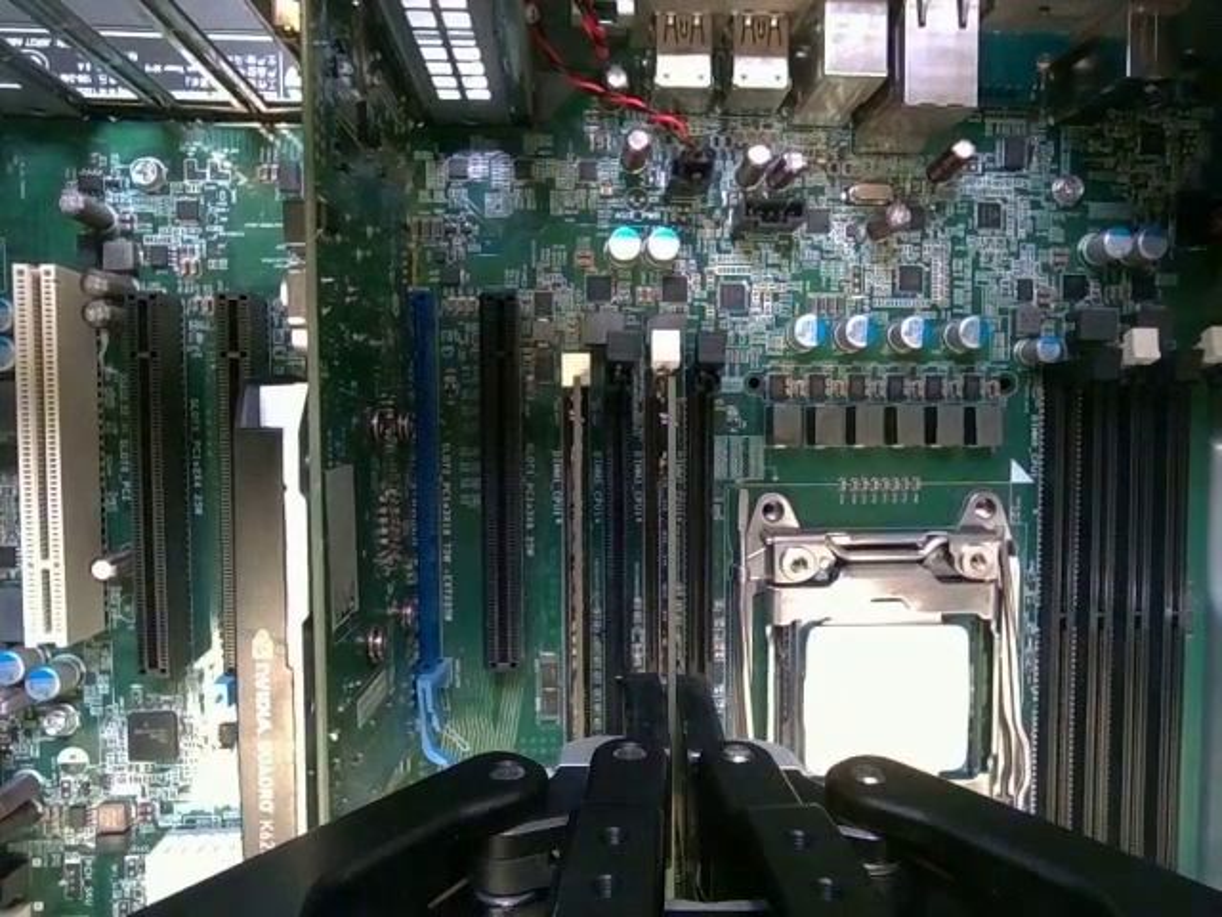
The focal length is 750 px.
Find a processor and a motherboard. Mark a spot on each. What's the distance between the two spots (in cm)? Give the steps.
Processor: at (888, 694), depth ≈ 18.7 cm
Motherboard: at (860, 247), depth ≈ 18.9 cm
Difference in the image plane ≈ 11.3 cm
Depth difference = 18.9 − 18.7 = 0.2 cm
Distance = √(difference in the image plane² + depth difference²) = √(11.3² + 0.2²) = 11.3 cm
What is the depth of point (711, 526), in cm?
18.6
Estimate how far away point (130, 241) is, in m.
0.18
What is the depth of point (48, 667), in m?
0.17
